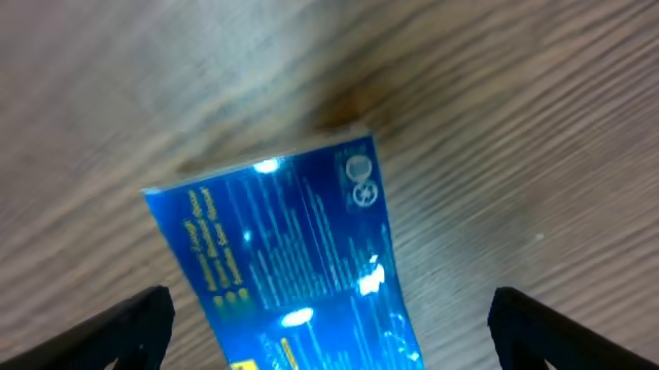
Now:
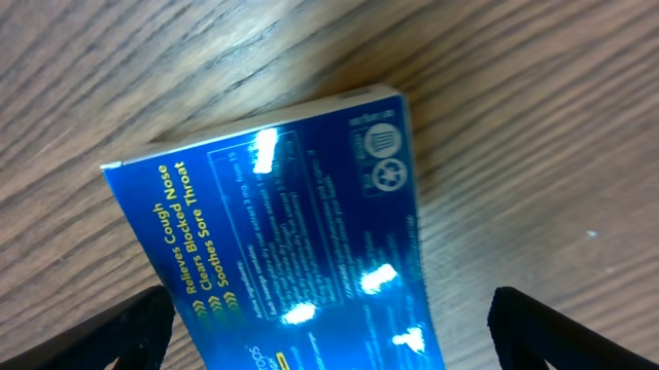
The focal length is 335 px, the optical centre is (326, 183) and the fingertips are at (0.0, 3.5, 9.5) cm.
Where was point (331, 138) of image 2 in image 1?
[319, 167]
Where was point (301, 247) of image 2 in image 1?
[299, 251]
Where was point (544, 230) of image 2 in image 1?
[500, 234]
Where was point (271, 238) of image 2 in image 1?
[275, 245]
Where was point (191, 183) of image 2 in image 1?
[213, 204]
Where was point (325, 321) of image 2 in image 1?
[320, 310]
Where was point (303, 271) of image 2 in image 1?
[301, 270]
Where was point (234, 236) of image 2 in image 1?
[246, 244]
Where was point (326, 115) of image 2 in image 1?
[316, 151]
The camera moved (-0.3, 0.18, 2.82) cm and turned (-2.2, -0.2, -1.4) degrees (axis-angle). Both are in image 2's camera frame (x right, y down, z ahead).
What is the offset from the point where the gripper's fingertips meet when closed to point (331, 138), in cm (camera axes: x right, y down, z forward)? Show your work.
Match in image 1: (319, 167)
Lens distortion: small
With the camera's turn undone = (319, 167) rotated by (2.2, 0.2, 1.4) degrees = (321, 154)
Shift in y = 154 - 138 = 16 px
Pixels from centre = 154 - 183 = -29 px
Depth = (focal length × move down - pixels from centre × move ahead) / shift = (335 × 0.18 - (-29) × 2.82) / 16 = (60.3 - (-81.78)) / 16 = 142.08 / 16 = 8.9 cm
Right of the camera = (x - centre x) × depth / focal length = (331 - 326) × 8.9 / 335 = 0.1 cm
Down from the camera = (y - centre y) × depth / focal length = (138 - 183) × 8.9 / 335 = -1.2 cm
Offset = (right, down, depth) - fingertips = (0.1, -1.2, 8.9) - (0.0, 3.5, 9.5) = (0.1, -4.7, -0.6) cm
Would the fingertips close on that exact spot? no
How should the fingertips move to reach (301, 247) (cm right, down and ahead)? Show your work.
Match in image 1: (299, 251)
Lens distortion: small
With the camera's turn undone = (299, 251) rotated by (2.2, 0.2, 1.4) degrees = (299, 237)
Shift in y = 237 - 247 = -10 px
Pixels from centre = 237 - 183 = 54 px
Depth = (focal length × move down - pixels from centre × move ahead) / shift = (335 × 0.18 - 54 × 2.82) / (-10) = (60.3 - 152.28) / (-10) = -91.98 / (-10) = 9.2 cm
Right of the camera = (x - centre x) × depth / focal length = (301 - 326) × 9.2 / 335 = -0.7 cm
Down from the camera = (y - centre y) × depth / focal length = (247 - 183) × 9.2 / 335 = 1.8 cm
Offset = (right, down, depth) - fingertips = (-0.7, 1.8, 9.2) - (0.0, 3.5, 9.5) = (-0.7, -1.7, -0.3) cm
Would the fingertips close on that exact spot? maybe
